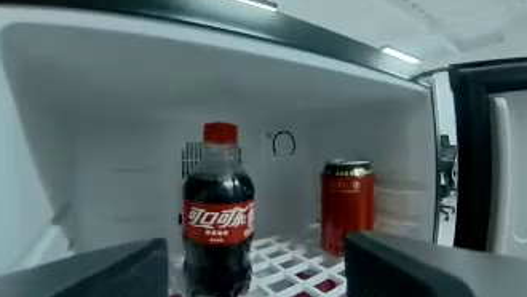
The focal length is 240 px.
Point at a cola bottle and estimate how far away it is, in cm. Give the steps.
Position in the image: (219, 189)
Edge pixels: (182, 215), (253, 215)
Size in the image = 253 - 182 = 71 px
Physical size ~ 5.5 cm
Depth = focal length * physical size / size in the image = 240 * 5.5 / 71 = 18.6 cm
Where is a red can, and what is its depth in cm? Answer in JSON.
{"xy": [347, 181], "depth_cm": 25.0}
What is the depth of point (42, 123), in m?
0.130
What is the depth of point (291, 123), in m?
0.384
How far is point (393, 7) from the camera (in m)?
2.459
